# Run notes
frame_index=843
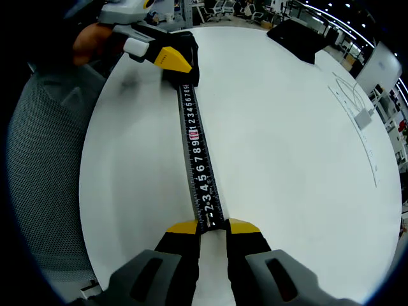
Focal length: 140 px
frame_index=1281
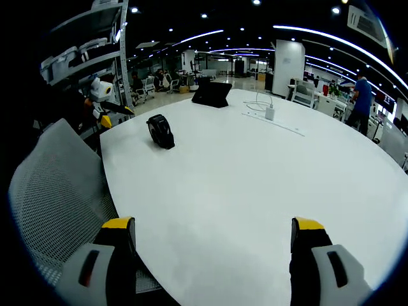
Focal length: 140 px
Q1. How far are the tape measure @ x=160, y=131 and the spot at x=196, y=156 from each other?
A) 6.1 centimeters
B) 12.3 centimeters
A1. B)

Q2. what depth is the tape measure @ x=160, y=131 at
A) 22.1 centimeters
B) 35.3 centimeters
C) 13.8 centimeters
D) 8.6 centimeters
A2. B)

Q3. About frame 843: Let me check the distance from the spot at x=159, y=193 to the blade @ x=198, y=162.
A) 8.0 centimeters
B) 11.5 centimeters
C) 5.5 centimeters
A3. C)

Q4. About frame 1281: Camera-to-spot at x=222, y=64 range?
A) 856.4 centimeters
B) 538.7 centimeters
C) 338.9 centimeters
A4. B)

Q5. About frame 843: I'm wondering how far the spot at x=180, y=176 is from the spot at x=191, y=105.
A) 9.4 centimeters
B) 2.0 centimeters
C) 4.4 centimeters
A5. A)

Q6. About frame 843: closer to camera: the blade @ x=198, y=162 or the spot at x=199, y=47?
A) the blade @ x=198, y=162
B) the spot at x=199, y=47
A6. A)

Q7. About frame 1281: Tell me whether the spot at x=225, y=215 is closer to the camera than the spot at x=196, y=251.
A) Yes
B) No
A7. B)

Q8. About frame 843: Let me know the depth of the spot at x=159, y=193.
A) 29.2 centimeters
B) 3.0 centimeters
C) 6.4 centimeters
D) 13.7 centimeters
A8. D)

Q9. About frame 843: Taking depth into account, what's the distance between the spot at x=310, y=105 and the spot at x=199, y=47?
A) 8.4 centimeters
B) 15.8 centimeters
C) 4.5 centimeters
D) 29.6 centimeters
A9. D)

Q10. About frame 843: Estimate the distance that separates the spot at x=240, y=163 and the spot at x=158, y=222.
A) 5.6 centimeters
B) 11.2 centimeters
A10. B)

